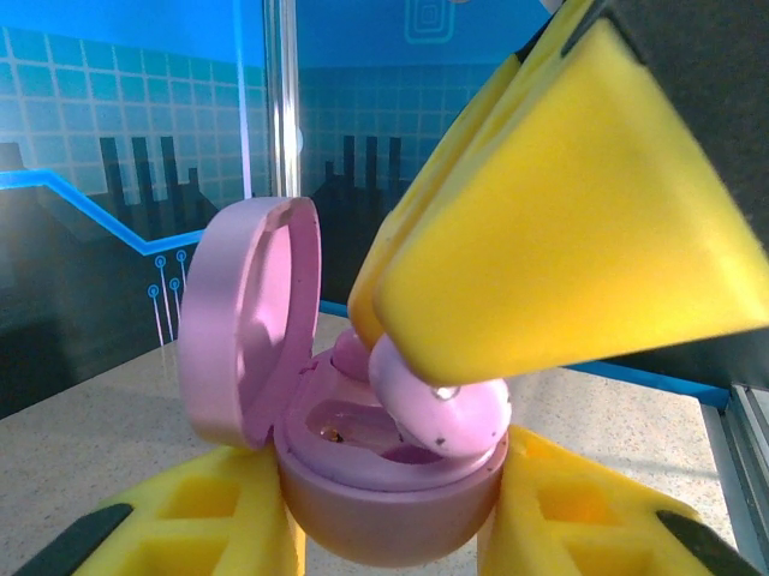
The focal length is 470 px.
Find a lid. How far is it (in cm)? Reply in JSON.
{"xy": [236, 287], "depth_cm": 6.0}
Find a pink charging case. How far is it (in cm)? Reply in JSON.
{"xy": [382, 503], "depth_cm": 6.4}
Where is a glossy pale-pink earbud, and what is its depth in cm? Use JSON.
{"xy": [458, 423], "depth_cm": 6.4}
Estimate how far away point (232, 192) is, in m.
0.770
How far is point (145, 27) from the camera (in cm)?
59.2
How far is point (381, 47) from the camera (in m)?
0.721
